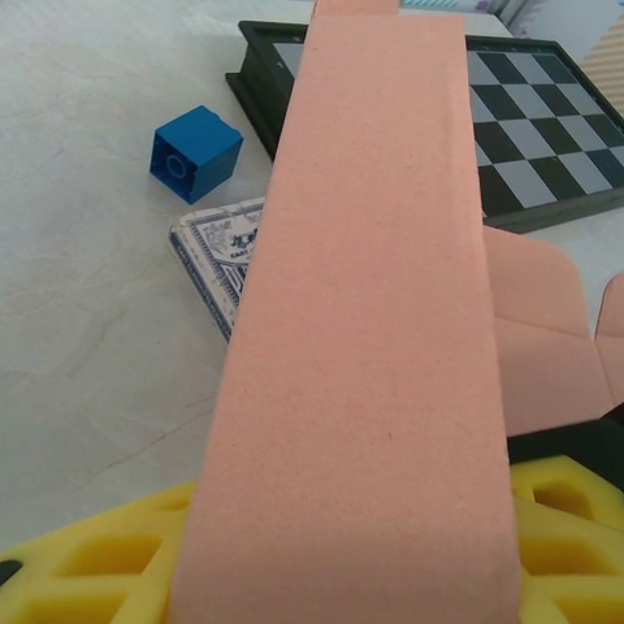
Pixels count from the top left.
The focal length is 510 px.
Would the blue-white card pack have to move rightward in the picture to reach its centre?
A: no B: yes
B
Would tapping the blue-white card pack from the left move it closer to the middle of the image?
A: yes B: no
A
